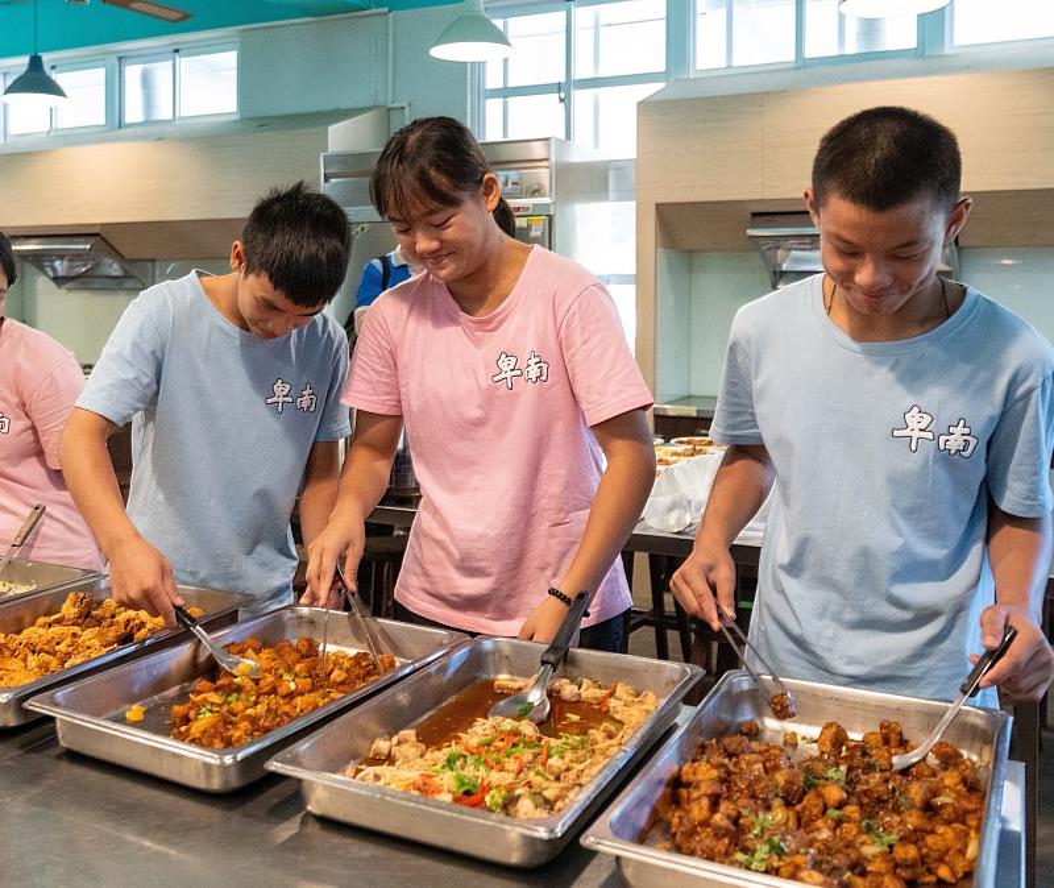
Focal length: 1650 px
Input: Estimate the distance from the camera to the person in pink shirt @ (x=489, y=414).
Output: approximately 2.41 meters
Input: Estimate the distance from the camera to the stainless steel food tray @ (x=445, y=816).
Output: approximately 1.74 meters
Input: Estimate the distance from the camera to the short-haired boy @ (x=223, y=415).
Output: approximately 2.58 meters
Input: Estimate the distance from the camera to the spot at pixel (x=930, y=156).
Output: approximately 1.99 meters
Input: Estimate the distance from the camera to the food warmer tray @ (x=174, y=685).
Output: approximately 2.18 meters
